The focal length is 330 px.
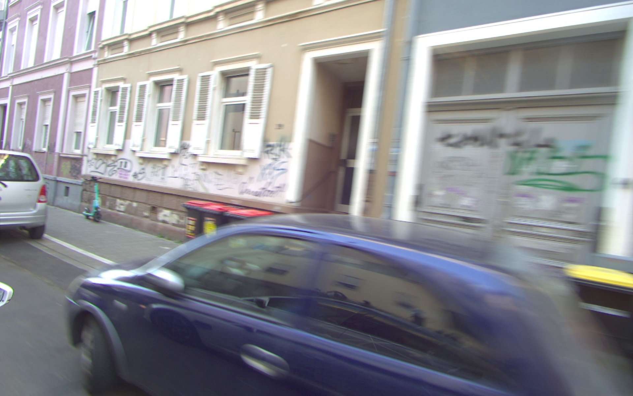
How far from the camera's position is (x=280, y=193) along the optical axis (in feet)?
20.3

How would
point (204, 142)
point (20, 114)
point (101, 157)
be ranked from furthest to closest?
point (20, 114), point (101, 157), point (204, 142)

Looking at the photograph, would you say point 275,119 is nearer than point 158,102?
Yes

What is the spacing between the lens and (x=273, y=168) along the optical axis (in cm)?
629

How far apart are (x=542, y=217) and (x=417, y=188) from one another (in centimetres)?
163

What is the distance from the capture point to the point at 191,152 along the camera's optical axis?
7550 mm

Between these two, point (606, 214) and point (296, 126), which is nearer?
point (606, 214)

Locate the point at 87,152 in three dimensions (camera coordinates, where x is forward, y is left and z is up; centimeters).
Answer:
(1054, 748, 170)

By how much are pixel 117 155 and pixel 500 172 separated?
32.2 ft

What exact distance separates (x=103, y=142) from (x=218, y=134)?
17.5ft

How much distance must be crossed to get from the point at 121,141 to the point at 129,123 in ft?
1.81

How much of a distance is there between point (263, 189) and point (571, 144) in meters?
4.85

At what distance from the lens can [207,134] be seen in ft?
24.1

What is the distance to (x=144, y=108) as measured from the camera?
876 cm

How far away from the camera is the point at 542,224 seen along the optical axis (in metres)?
4.12

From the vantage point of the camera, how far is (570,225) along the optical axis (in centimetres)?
397

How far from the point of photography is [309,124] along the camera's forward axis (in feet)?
20.1

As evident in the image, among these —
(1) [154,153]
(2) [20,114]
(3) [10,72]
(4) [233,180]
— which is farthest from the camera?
(3) [10,72]

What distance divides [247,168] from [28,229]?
14.6ft

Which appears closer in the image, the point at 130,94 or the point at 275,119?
the point at 275,119

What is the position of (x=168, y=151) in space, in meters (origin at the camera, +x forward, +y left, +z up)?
(8.04, 3.69, 1.31)

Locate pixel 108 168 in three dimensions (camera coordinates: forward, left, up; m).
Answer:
(9.76, 6.29, 1.11)

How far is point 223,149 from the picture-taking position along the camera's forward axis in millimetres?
7674
